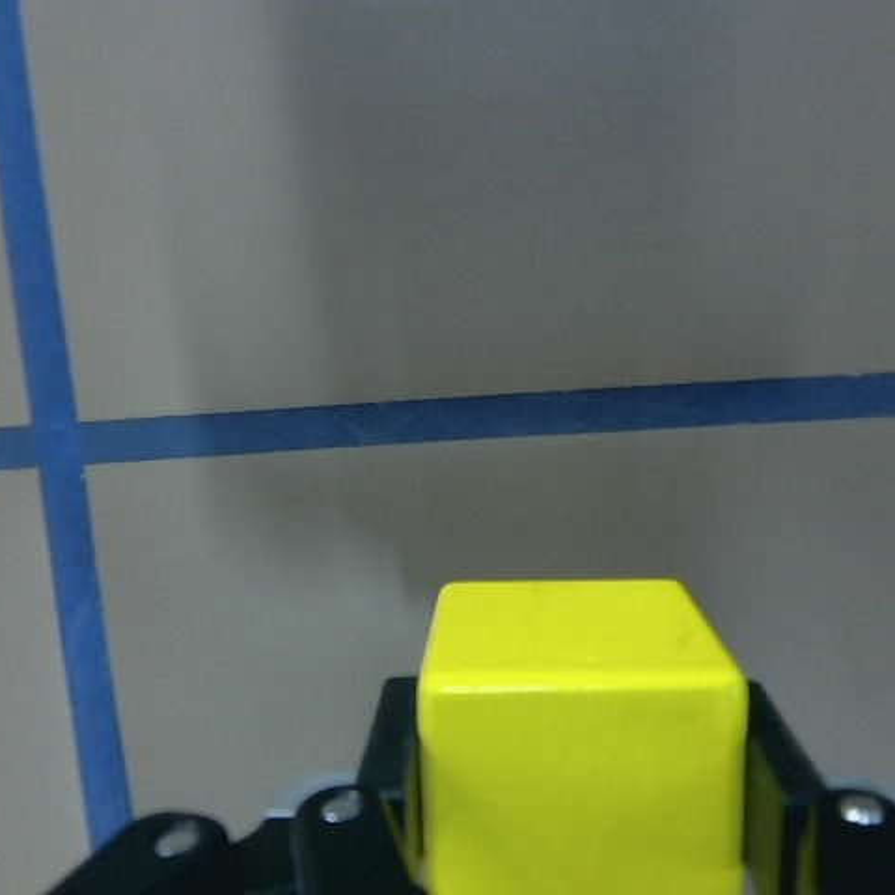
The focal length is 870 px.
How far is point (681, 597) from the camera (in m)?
0.159
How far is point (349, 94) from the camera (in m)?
0.196
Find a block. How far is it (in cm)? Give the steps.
Location: (584, 703)
Edge pixels: (420, 737), (744, 737)
Apparent span = 744 − 420 = 324 px
True span ≈ 4.8 cm
Distance from the camera = focal length × true span ÷ apparent span = 870 × 4.8 ÷ 324 = 12.9 cm
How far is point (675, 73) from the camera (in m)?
0.195
